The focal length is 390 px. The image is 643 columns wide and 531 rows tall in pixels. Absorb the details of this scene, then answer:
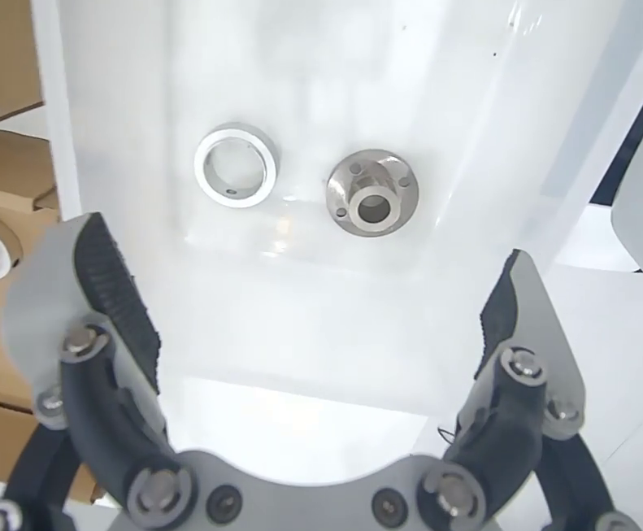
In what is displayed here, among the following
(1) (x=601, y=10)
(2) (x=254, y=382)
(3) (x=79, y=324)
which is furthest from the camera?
(2) (x=254, y=382)

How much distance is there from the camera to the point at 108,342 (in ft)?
0.253

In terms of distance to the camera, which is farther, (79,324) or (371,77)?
(371,77)

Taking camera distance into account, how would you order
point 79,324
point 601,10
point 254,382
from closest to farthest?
point 79,324, point 601,10, point 254,382

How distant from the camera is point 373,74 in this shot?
0.201 m

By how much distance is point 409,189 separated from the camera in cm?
22.2

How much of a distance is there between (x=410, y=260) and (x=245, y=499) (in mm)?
222

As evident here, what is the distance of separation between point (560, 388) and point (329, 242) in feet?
0.608

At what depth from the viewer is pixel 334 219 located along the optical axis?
0.241 metres

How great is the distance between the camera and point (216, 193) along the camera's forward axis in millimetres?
229

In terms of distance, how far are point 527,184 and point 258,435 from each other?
0.319m

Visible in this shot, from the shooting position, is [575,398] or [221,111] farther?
[221,111]

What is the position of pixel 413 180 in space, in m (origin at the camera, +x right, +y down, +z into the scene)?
(0.053, -0.049, 0.223)

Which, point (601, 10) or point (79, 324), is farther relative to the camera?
point (601, 10)

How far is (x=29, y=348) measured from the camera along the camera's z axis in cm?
7.5

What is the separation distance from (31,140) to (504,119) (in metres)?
0.283

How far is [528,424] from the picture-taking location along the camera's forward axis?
0.076 meters

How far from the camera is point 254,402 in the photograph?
355 mm

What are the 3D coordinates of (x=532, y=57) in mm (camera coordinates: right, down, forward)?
(110, -108, 194)

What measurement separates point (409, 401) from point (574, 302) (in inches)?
43.46

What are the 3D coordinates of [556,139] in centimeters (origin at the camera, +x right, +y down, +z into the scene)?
(13.4, -7.2, 21.8)

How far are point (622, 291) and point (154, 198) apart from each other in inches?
55.33

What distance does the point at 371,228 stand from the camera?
228 mm
